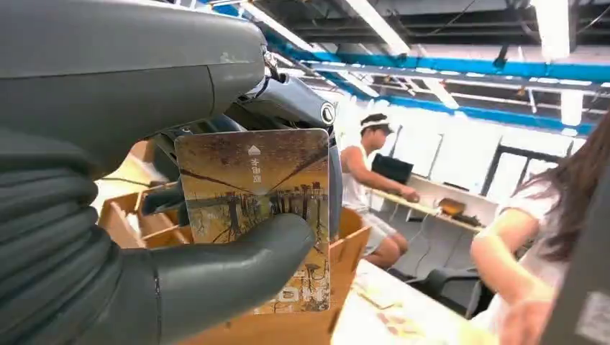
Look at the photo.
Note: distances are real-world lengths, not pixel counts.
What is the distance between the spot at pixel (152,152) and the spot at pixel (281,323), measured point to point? about 79.5 centimeters
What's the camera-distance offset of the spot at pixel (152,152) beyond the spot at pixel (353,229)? about 61.6 centimeters
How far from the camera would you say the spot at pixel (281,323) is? about 23.8 centimeters
